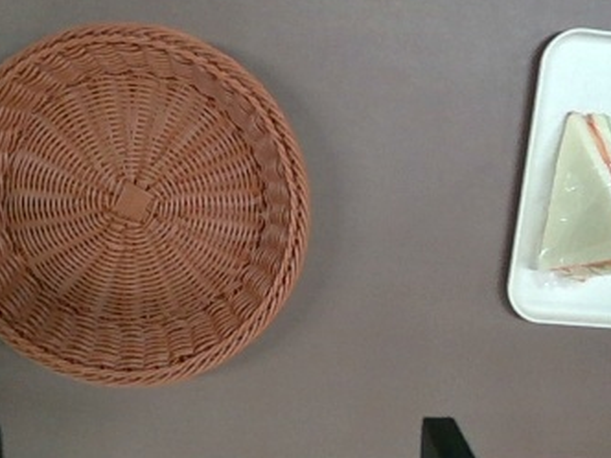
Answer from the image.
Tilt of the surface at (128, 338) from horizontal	48°
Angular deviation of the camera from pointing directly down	12°
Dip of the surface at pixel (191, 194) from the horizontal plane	1°
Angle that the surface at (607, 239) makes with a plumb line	11°
